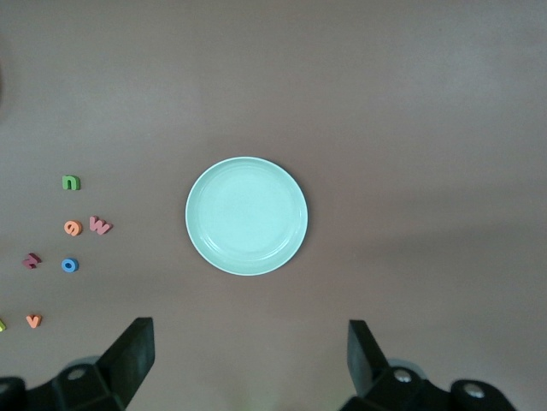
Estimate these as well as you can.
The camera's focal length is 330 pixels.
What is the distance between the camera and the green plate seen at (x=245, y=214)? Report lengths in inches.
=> 22.0 inches
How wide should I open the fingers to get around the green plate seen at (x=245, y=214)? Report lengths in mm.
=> 201 millimeters
